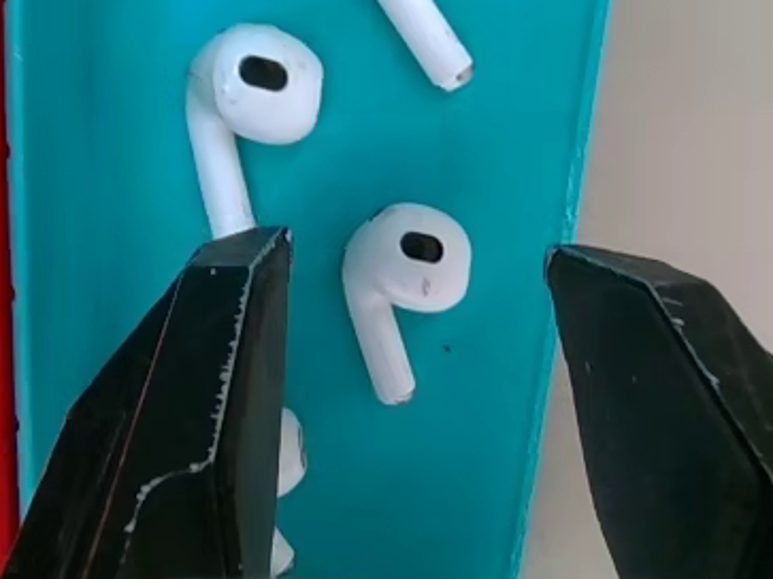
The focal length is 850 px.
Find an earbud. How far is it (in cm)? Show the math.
Location: (397, 265)
Endpoints: (362, 350), (437, 209)
Apparent size = sqrt((437 - 362)**2 + (350 - 209)**2) = 160 px
Real size ~ 2.4 cm
Depth = focal length * real size / apparent size = 850 * 2.4 / 160 = 12.8 cm
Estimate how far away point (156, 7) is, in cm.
11.5
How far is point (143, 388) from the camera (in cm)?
6.8
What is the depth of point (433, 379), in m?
0.133
